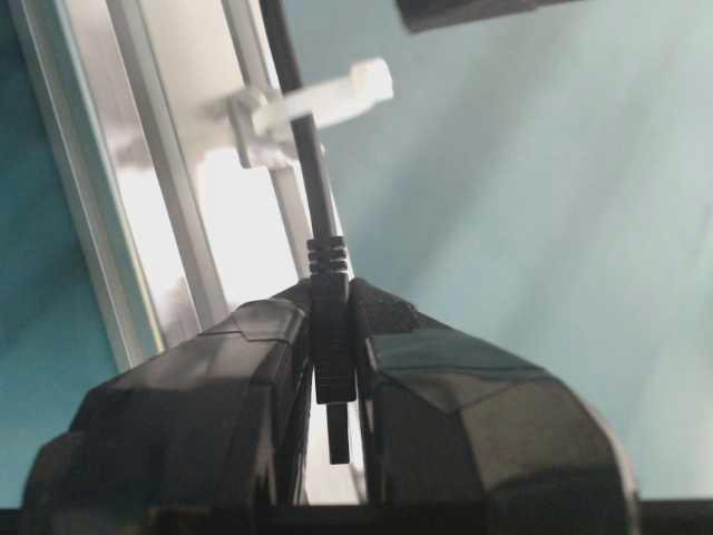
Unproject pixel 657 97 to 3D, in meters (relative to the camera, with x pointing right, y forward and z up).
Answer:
(0.162, 0.363, 0.085)

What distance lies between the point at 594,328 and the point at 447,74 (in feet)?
0.422

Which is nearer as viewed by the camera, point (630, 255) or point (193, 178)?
point (193, 178)

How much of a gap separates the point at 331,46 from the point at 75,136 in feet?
0.327

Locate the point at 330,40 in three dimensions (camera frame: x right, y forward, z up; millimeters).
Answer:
(-4, 230, 72)

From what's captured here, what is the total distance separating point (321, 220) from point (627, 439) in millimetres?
223

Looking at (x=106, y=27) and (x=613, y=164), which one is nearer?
(x=106, y=27)

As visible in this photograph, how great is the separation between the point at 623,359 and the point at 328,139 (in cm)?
18.1

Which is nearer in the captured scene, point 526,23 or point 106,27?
point 106,27

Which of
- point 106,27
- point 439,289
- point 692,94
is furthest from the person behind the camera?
point 692,94

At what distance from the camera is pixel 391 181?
0.790ft

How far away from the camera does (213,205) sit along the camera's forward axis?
6.60 inches

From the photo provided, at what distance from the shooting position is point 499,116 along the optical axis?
281 mm

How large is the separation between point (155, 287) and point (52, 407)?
0.039 meters

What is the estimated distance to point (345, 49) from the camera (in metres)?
0.234

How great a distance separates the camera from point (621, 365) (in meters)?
0.318

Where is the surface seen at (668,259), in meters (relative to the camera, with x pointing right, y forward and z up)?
(0.163, 0.354, 0.002)

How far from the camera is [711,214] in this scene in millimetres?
389

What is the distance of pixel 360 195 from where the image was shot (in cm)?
23.2

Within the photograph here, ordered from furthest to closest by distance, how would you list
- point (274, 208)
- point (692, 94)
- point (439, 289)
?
point (692, 94) > point (439, 289) > point (274, 208)

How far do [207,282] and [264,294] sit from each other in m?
0.016

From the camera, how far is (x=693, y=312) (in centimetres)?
36.5

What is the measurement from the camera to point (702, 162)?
388 mm
